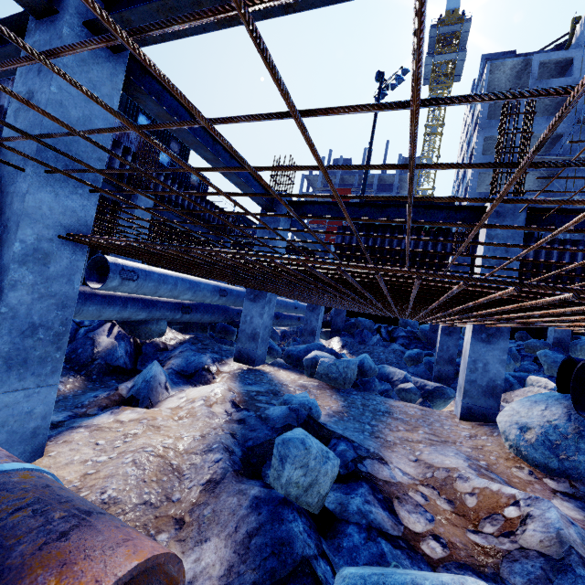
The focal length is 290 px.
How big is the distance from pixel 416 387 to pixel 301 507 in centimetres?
644

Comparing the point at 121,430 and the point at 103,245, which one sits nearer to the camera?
the point at 103,245

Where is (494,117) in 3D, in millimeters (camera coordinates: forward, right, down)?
(34594, 23945, -20702)

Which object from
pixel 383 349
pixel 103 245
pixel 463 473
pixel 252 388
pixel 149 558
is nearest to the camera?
pixel 149 558

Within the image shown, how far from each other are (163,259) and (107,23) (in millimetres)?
2426

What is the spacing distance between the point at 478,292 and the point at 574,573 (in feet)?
6.68

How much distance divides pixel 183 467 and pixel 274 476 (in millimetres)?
1095

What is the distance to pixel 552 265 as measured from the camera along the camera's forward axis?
604 inches

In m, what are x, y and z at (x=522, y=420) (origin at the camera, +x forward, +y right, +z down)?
(3.89, 3.05, 1.71)

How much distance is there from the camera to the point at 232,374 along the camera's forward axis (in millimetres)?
6371

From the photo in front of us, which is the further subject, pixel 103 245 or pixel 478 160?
pixel 478 160

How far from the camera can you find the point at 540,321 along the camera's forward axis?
9.04ft

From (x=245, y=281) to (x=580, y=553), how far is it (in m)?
4.42

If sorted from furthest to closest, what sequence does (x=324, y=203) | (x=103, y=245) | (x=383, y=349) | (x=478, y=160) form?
1. (x=478, y=160)
2. (x=383, y=349)
3. (x=324, y=203)
4. (x=103, y=245)

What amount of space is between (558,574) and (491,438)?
253cm

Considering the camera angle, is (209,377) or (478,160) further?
(478,160)

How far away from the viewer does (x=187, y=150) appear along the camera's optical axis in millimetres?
23391

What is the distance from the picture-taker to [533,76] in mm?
30516

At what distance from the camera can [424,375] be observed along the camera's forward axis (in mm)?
10633

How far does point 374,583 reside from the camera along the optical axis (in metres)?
1.47

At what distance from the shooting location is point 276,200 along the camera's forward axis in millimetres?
7375

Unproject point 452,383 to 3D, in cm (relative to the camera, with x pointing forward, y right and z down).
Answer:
(980, 537, 305)

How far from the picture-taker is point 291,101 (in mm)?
1129
